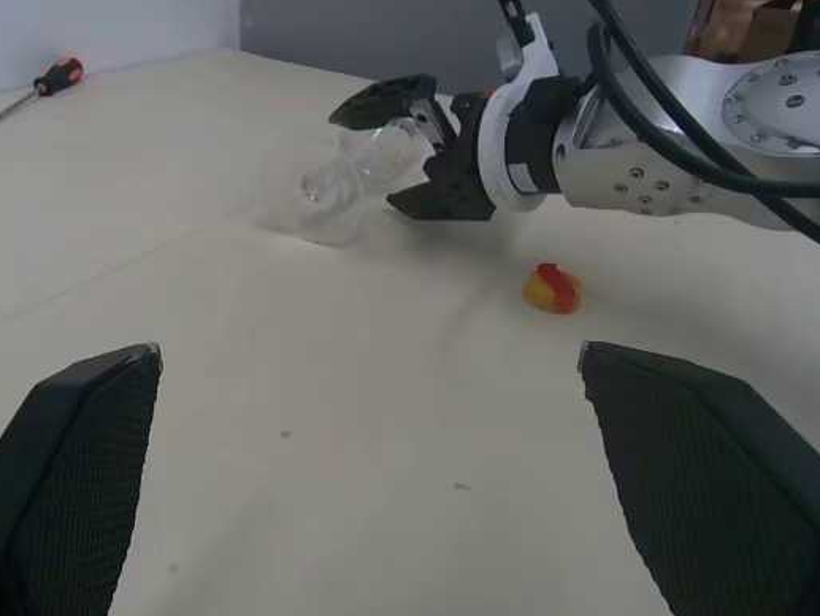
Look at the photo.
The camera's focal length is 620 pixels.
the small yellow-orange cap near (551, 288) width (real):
3.0cm
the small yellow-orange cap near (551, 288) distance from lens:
33.3cm
